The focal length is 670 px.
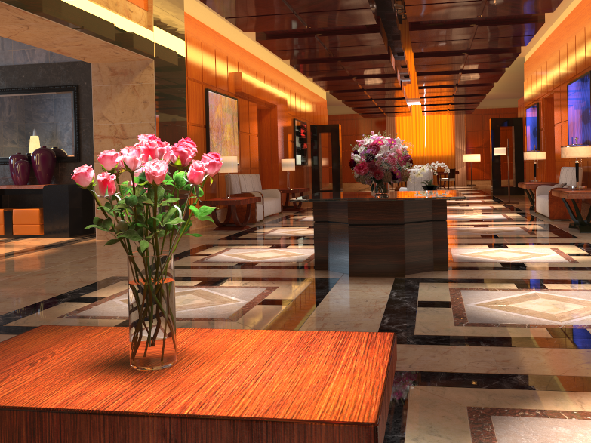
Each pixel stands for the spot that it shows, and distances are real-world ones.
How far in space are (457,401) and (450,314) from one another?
1.73 metres

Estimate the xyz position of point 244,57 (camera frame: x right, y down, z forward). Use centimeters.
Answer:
(-118, -377, 1521)

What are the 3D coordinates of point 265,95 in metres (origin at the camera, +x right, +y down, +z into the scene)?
(-0.75, -3.13, 16.44)

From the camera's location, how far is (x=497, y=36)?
1159cm

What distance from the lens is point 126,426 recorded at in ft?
4.67

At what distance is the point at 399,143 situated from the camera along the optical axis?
6708mm

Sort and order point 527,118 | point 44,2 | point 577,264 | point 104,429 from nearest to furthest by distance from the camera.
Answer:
point 104,429, point 577,264, point 44,2, point 527,118

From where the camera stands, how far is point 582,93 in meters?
11.9

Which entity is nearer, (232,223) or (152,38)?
(152,38)

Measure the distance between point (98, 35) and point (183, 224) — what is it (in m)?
7.29

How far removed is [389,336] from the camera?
6.47 feet

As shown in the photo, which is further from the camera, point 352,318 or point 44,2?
point 44,2

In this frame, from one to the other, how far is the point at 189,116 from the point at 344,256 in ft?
19.9

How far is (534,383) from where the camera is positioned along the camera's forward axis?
318 cm

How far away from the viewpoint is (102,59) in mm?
9861

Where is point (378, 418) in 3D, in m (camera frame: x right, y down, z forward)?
(0.16, 0.39, 1.35)

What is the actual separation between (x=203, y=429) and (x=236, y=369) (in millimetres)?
314

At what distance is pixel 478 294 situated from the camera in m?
5.32

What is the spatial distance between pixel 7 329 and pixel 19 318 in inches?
12.9

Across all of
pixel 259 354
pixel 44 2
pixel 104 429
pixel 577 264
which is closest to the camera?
pixel 104 429

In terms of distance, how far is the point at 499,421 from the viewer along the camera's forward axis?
2.73 metres

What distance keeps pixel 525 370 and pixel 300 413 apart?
2.32 m

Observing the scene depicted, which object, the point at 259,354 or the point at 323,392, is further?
the point at 259,354
